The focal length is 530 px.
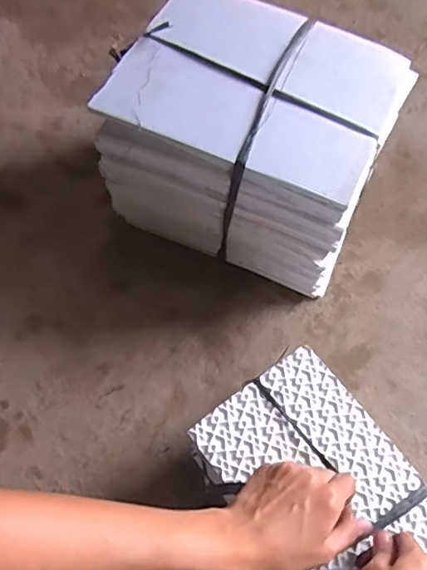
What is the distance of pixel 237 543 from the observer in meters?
0.338

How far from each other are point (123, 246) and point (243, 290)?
163 millimetres

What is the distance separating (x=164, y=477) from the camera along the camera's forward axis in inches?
22.35

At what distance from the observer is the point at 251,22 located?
1.920 feet

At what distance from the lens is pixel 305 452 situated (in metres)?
0.443

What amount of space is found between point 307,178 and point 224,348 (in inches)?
9.12

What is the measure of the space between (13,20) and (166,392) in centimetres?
66.8

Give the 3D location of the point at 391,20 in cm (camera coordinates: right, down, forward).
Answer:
(30.4, -45.0, 92.7)

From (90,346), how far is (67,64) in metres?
0.485

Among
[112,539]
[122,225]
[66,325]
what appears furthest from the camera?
[122,225]

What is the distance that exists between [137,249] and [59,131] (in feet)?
0.779

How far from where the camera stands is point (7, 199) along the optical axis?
0.711m

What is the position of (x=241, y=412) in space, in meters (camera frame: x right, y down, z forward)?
(0.024, 0.111, 0.458)

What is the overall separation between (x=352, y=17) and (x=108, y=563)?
925 mm

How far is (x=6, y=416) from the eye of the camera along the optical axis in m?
0.592

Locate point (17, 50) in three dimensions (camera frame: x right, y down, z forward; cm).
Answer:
(-30.8, -36.7, 86.0)

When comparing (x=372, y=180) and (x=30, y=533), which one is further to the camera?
(x=372, y=180)

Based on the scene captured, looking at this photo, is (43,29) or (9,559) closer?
(9,559)

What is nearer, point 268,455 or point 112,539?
point 112,539

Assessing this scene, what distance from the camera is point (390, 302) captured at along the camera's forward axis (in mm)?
667

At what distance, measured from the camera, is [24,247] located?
0.680m

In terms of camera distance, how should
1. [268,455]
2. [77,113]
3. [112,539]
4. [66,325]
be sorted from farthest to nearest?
[77,113]
[66,325]
[268,455]
[112,539]

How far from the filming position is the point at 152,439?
0.587 meters
